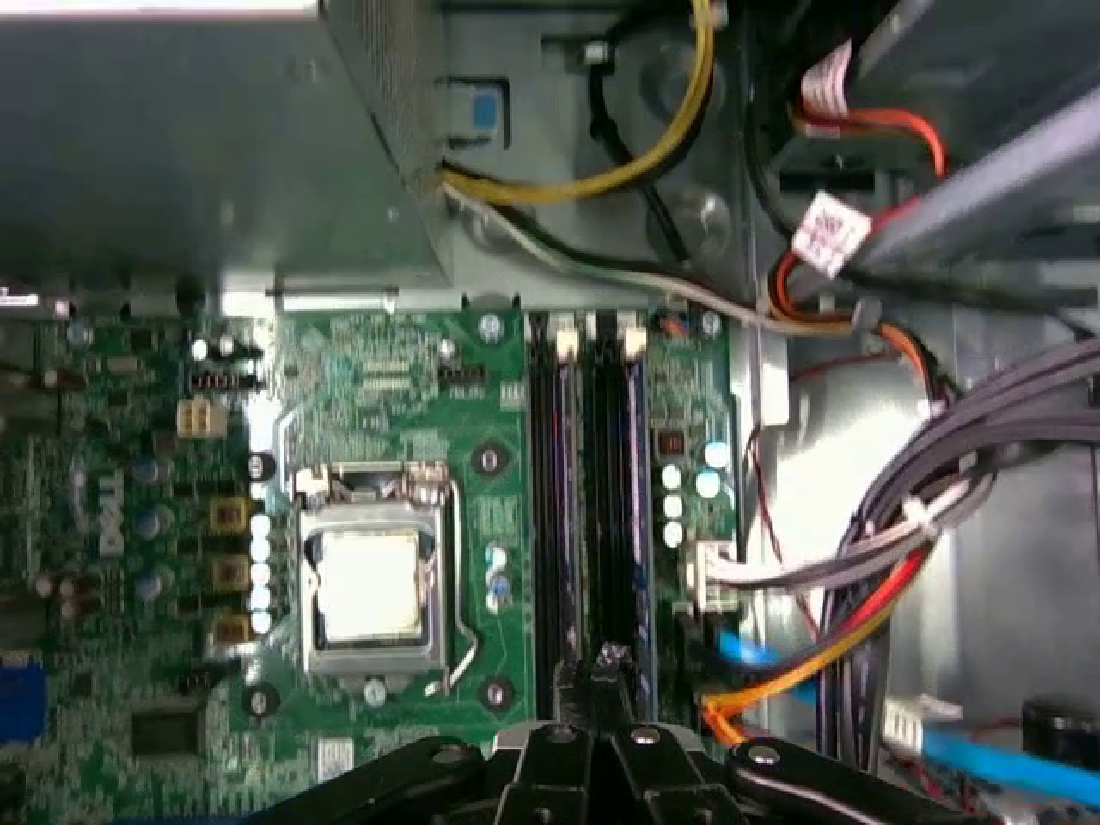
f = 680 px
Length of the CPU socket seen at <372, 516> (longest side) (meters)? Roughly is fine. 0.07
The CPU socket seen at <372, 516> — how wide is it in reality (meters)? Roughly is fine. 0.05
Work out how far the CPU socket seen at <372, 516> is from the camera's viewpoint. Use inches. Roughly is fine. 8
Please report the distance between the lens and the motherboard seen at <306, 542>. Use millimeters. 213
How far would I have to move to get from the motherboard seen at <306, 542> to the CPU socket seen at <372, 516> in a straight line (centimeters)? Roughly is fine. 2
